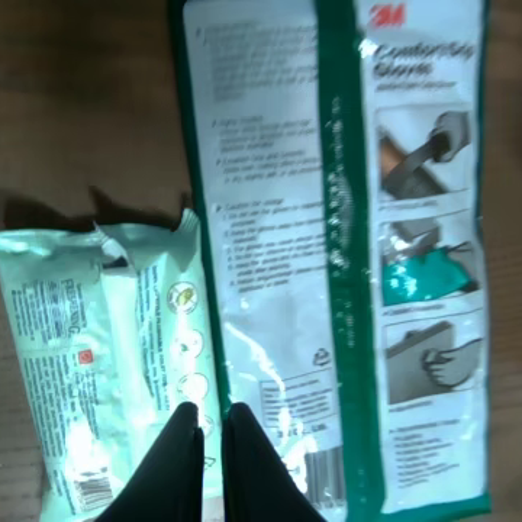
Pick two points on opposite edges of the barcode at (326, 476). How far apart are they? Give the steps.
True span ≈ 1.7 cm
Opposite edges: (307, 478), (343, 476)
Span in the image = sqrt((343 - 307)^2 + (478 - 476)^2) = 36 px
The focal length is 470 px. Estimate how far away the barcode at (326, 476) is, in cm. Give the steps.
Depth = focal length * true span / span in the image = 470 * 1.7 / 36 = 22.2 cm
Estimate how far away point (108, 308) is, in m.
0.172
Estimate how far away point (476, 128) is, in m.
0.210
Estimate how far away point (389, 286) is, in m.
0.210
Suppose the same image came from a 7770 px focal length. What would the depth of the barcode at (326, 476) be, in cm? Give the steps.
Depth = focal length * true span / span in the image = 7770 * 1.7 / 36 = 366.9 cm
